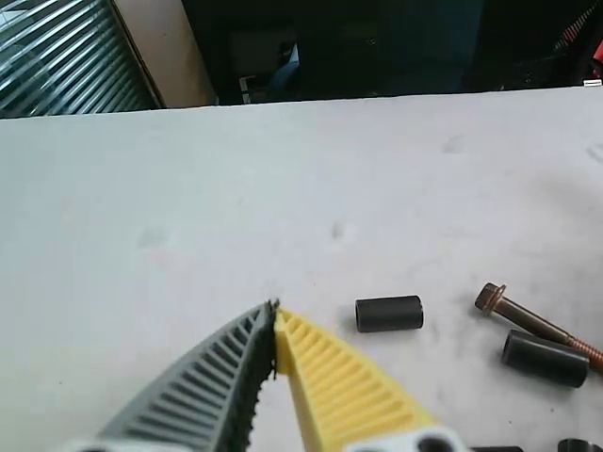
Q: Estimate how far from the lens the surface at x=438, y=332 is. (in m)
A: 0.247 meters.
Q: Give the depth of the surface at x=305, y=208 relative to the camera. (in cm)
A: 34.1 centimeters.
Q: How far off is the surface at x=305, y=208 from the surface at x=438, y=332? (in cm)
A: 14.3 centimeters.
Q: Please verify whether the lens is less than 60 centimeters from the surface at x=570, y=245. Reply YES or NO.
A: YES.
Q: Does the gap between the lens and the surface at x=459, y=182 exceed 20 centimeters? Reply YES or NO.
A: YES.
